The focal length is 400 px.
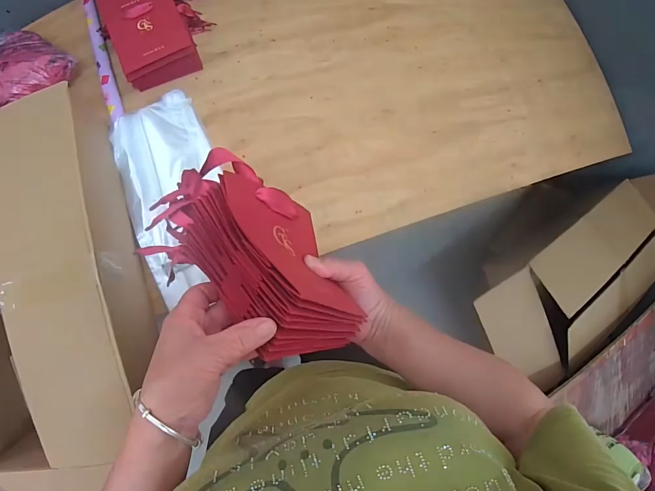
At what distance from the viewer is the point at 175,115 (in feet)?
2.338

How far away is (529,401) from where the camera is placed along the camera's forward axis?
0.326m

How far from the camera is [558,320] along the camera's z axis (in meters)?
0.920

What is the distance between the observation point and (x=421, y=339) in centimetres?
38.5

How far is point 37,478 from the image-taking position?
17.04 inches

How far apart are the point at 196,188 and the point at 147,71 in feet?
1.617

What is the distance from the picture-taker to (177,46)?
0.681 m

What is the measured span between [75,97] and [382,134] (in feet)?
2.133

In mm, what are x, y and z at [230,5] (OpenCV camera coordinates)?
(-190, -549, 771)

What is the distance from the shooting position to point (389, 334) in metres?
0.400

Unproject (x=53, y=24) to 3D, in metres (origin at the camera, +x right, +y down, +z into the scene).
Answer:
(-0.650, -0.605, 0.732)

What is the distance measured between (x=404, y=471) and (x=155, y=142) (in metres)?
0.714

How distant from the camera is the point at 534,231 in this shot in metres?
1.376

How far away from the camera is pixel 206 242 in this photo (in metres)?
0.321

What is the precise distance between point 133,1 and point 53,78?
0.748 ft

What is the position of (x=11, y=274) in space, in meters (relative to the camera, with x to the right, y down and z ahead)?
(-0.444, 0.026, 0.440)
